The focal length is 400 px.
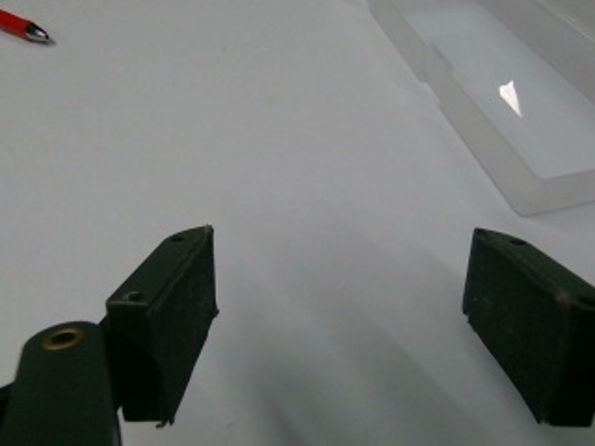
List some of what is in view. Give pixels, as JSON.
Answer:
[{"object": "clear box", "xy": [549, 103]}]

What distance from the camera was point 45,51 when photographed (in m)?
0.252

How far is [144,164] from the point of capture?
7.04 inches

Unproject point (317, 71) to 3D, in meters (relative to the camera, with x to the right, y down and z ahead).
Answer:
(0.010, -0.080, 0.212)

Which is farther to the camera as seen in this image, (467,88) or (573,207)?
(467,88)

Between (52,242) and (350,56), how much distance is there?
0.557 feet

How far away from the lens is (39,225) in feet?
0.530

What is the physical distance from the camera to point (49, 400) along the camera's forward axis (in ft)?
0.169

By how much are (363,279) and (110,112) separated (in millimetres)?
156

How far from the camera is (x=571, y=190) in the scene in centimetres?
14.4

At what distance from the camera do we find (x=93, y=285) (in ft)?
0.466

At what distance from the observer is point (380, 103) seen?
0.192 metres

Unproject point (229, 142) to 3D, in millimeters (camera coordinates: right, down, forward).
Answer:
(-31, -37, 183)

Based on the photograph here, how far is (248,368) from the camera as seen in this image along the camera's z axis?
12.0cm

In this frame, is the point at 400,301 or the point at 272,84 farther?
the point at 272,84

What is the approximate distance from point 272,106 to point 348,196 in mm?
68

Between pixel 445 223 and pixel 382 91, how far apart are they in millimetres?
83

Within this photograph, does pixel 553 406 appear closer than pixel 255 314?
Yes
